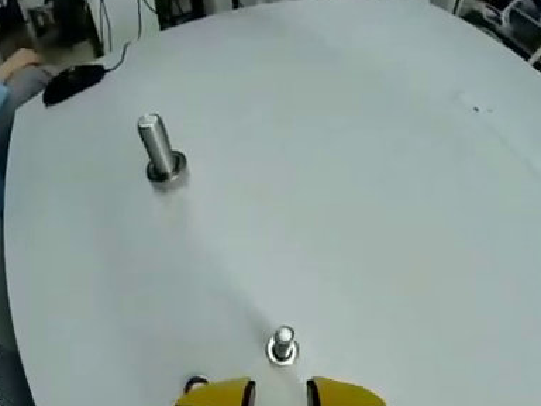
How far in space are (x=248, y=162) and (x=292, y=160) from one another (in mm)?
39

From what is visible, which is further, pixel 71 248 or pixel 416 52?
pixel 416 52

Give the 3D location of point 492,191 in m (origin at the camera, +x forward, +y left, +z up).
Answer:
(0.251, -0.233, 0.023)

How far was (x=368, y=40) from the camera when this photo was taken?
45.0 centimetres

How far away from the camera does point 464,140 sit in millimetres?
296

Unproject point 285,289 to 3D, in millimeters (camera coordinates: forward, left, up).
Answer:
(193, -10, -58)

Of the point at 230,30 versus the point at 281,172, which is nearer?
the point at 281,172

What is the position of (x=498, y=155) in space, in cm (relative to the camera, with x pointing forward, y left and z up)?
(28.7, -27.8, 7.1)

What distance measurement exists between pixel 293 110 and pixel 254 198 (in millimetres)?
125

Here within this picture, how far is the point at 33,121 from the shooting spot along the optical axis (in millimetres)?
350

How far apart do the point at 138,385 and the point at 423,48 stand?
637 millimetres

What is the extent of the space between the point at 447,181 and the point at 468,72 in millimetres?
338

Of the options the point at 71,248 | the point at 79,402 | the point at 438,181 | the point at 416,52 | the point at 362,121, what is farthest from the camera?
the point at 416,52

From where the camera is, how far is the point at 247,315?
183 millimetres

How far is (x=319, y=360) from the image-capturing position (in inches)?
6.49

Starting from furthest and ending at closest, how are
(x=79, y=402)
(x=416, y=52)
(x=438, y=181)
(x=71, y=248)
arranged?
(x=416, y=52)
(x=438, y=181)
(x=71, y=248)
(x=79, y=402)

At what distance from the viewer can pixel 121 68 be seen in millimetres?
405

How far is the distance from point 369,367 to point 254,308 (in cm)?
8.6

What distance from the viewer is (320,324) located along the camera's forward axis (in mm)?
179

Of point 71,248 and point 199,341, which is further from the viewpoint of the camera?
point 71,248

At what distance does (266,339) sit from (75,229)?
7.61 inches

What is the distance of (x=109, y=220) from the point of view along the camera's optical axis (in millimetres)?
230

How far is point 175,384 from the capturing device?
15.5 cm
